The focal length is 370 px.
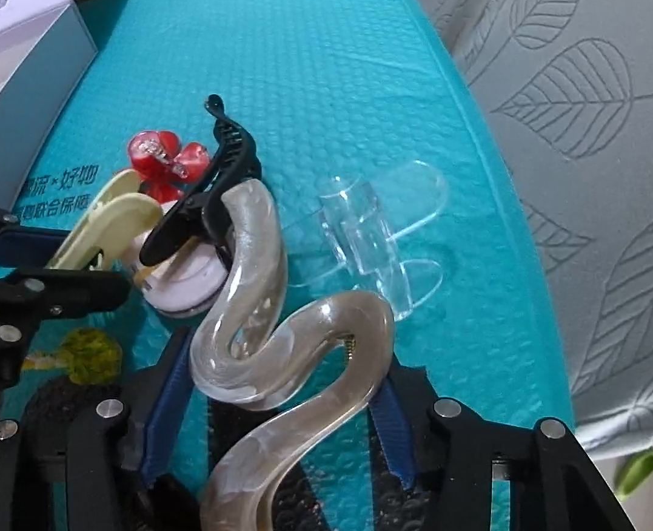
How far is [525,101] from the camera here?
10.15 inches

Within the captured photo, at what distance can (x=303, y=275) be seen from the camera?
0.154 metres

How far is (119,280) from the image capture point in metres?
0.132

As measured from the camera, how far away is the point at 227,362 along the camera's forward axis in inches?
4.08

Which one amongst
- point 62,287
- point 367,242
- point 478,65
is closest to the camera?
point 62,287

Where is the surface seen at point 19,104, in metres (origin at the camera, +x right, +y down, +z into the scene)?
(-0.197, -0.103, 0.164)

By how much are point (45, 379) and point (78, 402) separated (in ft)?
0.078

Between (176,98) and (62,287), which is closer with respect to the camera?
(62,287)

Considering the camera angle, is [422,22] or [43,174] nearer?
[43,174]

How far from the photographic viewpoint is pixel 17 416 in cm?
12.3

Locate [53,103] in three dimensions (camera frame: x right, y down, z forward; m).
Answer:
(-0.196, -0.116, 0.199)

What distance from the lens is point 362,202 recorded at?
14.9 cm

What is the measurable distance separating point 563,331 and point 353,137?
7.83 inches

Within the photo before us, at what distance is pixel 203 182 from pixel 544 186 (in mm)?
244

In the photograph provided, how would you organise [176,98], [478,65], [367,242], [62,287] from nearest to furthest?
1. [62,287]
2. [367,242]
3. [176,98]
4. [478,65]

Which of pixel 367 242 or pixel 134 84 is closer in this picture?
pixel 367 242

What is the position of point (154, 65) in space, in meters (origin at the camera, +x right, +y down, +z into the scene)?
(-0.120, -0.143, 0.219)

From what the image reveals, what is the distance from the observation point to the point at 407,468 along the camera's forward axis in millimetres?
70

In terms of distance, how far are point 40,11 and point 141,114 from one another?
6.63 inches

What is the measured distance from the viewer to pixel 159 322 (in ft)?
0.478

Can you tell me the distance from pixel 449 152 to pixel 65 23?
290 millimetres

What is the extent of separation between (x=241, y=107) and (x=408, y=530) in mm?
220

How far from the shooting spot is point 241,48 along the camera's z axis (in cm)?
21.7
